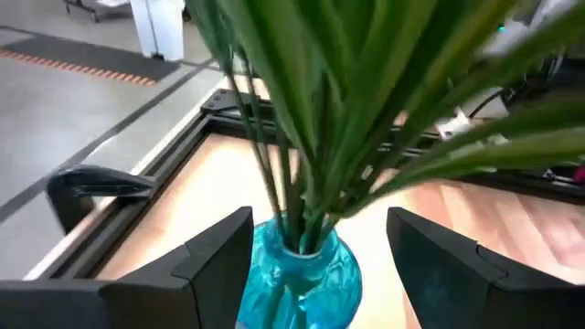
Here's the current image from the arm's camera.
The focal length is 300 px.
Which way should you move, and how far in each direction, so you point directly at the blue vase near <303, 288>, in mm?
7 millimetres to the left; 23 millimetres down.
